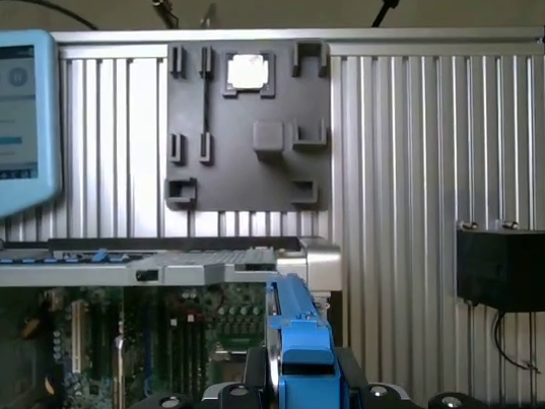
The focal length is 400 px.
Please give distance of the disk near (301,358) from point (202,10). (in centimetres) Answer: 149.0 centimetres
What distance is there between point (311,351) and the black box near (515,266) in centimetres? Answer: 38.1 centimetres
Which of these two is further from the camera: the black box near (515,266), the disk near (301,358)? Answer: The black box
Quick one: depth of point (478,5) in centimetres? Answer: 139.2 centimetres
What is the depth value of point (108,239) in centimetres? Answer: 49.5 centimetres
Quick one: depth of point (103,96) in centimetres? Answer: 51.8 centimetres
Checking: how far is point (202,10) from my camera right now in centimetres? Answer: 139.3 centimetres
